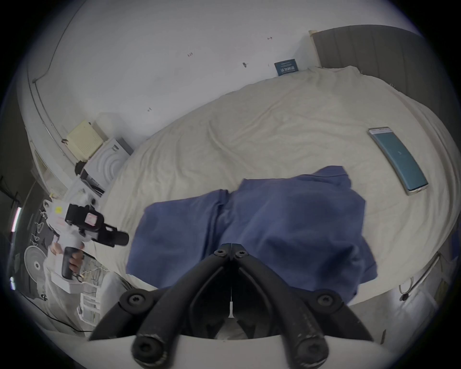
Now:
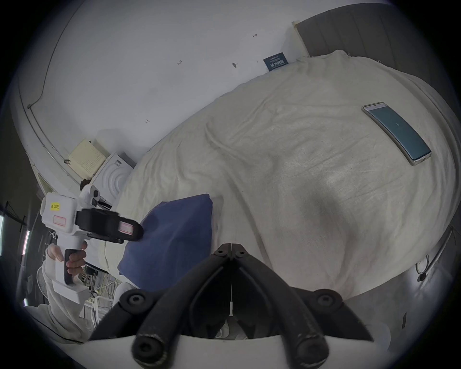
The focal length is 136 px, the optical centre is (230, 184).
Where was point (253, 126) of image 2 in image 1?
[257, 131]
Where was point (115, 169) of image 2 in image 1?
[112, 153]
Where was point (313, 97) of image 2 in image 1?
[320, 111]
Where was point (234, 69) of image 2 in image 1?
[244, 68]
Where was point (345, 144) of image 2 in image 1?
[345, 165]
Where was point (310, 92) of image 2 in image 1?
[318, 105]
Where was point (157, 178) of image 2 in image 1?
[154, 170]
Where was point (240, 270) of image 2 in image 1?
on the gripper
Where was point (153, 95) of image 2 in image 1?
[159, 84]
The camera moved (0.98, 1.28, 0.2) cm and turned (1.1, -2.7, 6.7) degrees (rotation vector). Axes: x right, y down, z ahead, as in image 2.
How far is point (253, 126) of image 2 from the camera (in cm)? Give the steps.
In image 1: (257, 131)
Lens distortion: small
Corrected for the turn = (257, 131) rotated by (-1.1, 2.7, -6.7) degrees = (257, 130)
Parallax in x = 257 - 253 = 4 px, too small to triangulate
Estimated depth ≈ 32.8 cm
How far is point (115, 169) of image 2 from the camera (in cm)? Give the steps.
In image 1: (112, 153)
Lens distortion: too large to triangulate
Estimated depth ≈ 120.2 cm
